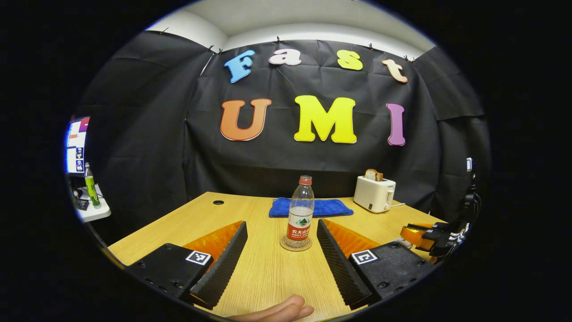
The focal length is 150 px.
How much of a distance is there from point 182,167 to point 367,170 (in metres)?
0.969

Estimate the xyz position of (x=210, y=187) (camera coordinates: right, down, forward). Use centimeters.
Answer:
(-42.1, 15.6, 71.0)

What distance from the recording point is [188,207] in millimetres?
442

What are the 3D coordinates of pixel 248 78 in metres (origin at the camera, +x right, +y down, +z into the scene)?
(-0.222, -0.579, 0.695)

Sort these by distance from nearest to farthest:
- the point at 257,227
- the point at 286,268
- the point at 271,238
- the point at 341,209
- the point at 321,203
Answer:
1. the point at 286,268
2. the point at 271,238
3. the point at 257,227
4. the point at 341,209
5. the point at 321,203

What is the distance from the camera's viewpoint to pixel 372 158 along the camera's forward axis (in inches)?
24.86

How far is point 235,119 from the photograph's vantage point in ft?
2.247

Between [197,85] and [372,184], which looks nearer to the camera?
[372,184]

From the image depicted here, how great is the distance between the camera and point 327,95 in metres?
0.640

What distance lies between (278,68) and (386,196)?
94.8cm

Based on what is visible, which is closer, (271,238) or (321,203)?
(271,238)

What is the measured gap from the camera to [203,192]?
71.1cm

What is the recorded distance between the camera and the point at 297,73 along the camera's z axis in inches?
26.03

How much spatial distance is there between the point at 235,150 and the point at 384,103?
0.879 m

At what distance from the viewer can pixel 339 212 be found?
486 millimetres

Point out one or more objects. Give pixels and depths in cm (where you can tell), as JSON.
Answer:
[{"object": "round coaster", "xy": [296, 245], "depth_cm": 29.3}, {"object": "pale wooden table", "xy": [268, 273]}]

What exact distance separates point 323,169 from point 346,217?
0.899 feet

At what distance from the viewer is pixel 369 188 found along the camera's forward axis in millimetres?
513
